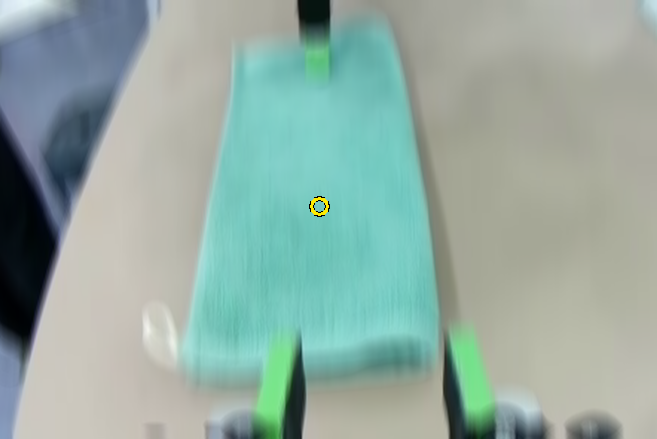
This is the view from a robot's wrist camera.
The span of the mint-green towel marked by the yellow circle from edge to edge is 17.3 centimeters.
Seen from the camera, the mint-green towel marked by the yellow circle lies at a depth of 40.7 centimeters.
